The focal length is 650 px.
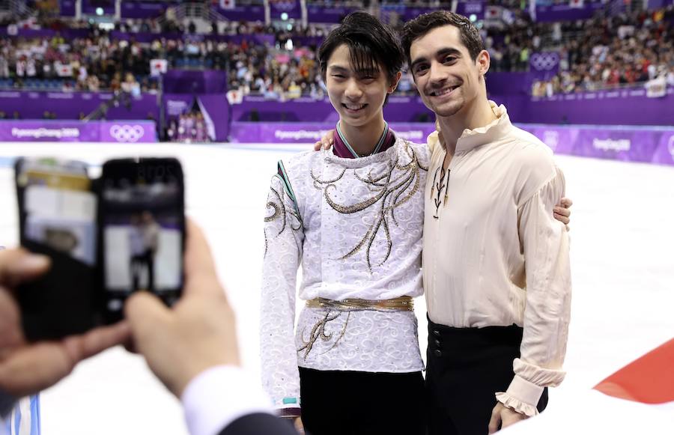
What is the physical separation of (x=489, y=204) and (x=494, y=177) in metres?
0.07

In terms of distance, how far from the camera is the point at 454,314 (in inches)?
66.7

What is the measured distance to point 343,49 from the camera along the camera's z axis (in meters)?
1.67

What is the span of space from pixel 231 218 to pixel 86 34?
2130cm

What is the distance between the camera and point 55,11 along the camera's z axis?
95.0 feet

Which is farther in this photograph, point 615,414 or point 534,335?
point 534,335

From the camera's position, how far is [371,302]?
165 centimetres

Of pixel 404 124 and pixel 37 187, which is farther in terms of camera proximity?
pixel 404 124

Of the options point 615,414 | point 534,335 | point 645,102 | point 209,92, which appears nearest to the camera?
point 615,414

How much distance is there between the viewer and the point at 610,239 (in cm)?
616

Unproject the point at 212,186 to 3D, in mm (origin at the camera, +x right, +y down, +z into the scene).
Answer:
(-1803, -455, 9336)

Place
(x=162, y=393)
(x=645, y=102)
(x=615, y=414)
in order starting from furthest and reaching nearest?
(x=645, y=102)
(x=162, y=393)
(x=615, y=414)

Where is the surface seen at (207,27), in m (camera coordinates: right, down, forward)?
(-5.81, -8.50, 28.86)

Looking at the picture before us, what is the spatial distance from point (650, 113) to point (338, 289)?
16873mm

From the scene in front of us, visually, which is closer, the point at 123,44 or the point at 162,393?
the point at 162,393

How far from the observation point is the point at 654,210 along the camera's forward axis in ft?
25.6

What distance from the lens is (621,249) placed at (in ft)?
18.9

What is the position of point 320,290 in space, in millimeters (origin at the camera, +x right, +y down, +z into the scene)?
(-41, 188, 1657)

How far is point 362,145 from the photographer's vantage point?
5.76ft

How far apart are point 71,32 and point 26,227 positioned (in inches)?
1077

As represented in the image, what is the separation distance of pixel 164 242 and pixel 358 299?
3.78 feet

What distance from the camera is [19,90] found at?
2028 cm

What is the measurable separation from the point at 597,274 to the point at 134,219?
4.92 meters
